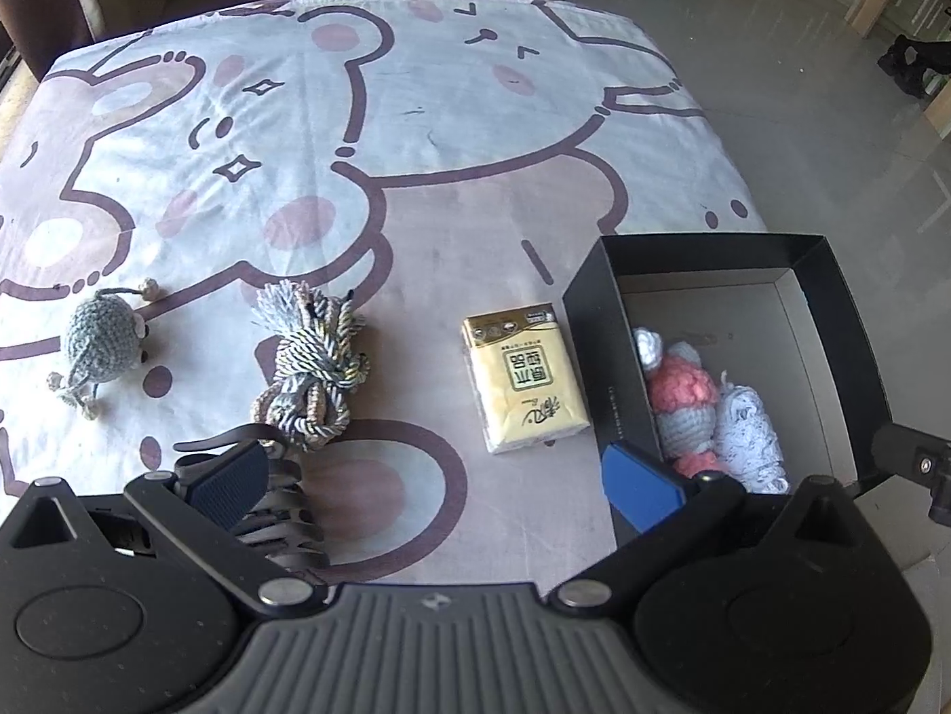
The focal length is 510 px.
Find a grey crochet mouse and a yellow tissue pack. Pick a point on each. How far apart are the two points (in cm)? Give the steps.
Grey crochet mouse: at (100, 343), depth ≈ 24.0 cm
Yellow tissue pack: at (523, 374), depth ≈ 27.0 cm
Difference in the image plane ≈ 23.7 cm
Depth difference = 27.0 - 24.0 = 3.0 cm
Straight-line distance = √(difference in the image plane² + depth difference²) = √(23.7² + 3.0²) = 23.9 cm
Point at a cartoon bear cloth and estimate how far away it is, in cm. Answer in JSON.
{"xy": [300, 117], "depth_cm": 37.8}
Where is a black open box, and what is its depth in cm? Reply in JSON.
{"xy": [606, 347], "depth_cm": 26.2}
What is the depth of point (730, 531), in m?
0.079
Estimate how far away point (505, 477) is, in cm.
27.2
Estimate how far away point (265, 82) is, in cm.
39.8
